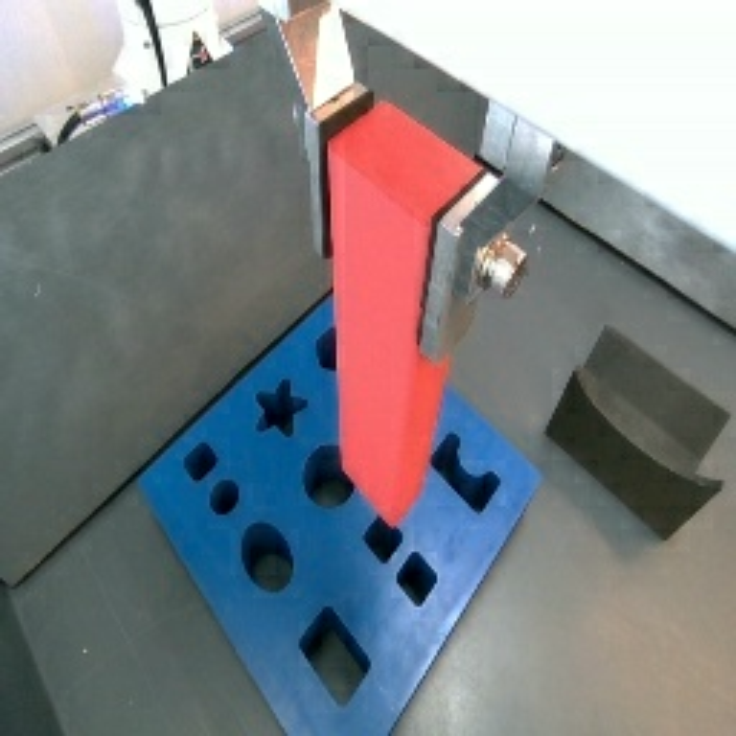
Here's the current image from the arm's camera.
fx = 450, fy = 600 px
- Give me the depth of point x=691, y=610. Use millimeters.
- Roughly 356 millimeters from the viewpoint.
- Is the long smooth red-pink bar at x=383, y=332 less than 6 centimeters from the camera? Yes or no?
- No
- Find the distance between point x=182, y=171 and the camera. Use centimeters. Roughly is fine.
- Maybe 42 centimeters.
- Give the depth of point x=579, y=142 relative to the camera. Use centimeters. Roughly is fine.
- The depth is 7 centimeters.
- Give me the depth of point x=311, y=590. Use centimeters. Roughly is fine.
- 31 centimeters, roughly.
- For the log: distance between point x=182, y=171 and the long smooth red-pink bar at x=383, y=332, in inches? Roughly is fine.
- About 13 inches.
